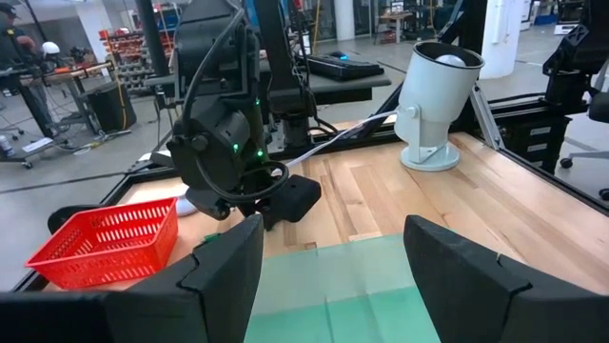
Operator: What's the length of the vector from the spot at pixel <274, 30> to the spot at pixel <383, 311> in cm?
Robot: A string stretched from the spot at pixel <274, 30> to the spot at pixel <383, 311> would measure 45.0 cm.
Operator: how about the spot at pixel <30, 282>, is it farther than 20 cm from the camera
Answer yes or no.
Robot: yes
Operator: Estimate the camera's range to the spot at pixel <383, 311>. (in cm)
Robot: The spot at pixel <383, 311> has a depth from the camera of 30.2 cm.
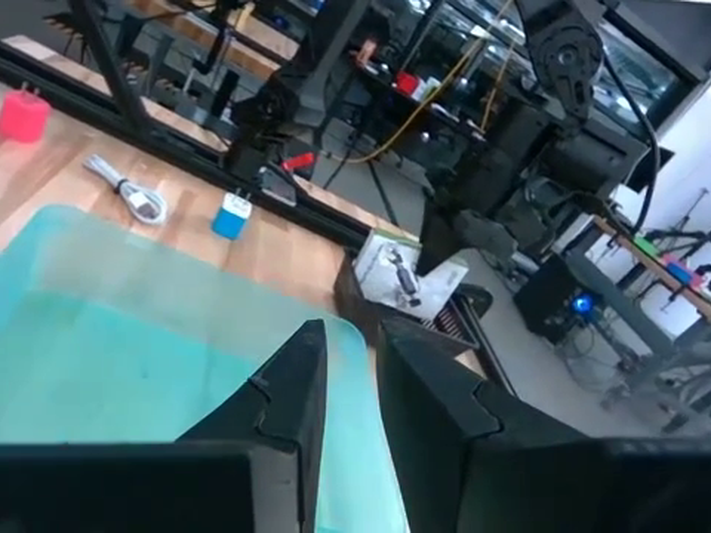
Operator: What's the length of the vector from the spot at pixel <696, 280> to the spot at pixel <480, 144> in cm?
Robot: A string stretched from the spot at pixel <696, 280> to the spot at pixel <480, 144> would measure 343.3 cm.
Operator: how about the spot at pixel <705, 68>, is it farther than 1000 cm from the camera
Answer yes or no.
Robot: no
Operator: Estimate the camera's range to the spot at pixel <480, 144>. (in cm)
Robot: The spot at pixel <480, 144> has a depth from the camera of 49.6 cm.
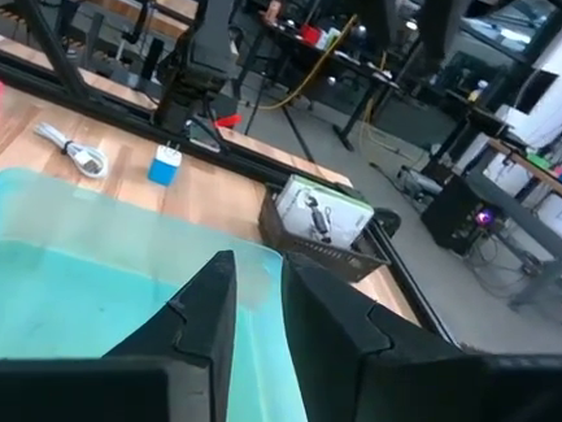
Operator: What's the length of the vector from the spot at pixel <257, 200> to the spot at pixel <107, 5> in cm?
Robot: A string stretched from the spot at pixel <257, 200> to the spot at pixel <107, 5> would measure 118.8 cm.
Operator: how about the spot at pixel <151, 194>, is it farther than 20 cm from the camera
Answer yes or no.
Robot: yes
Operator: Estimate the camera's range to the spot at pixel <107, 5>. (in cm)
Robot: The spot at pixel <107, 5> has a depth from the camera of 139.7 cm.
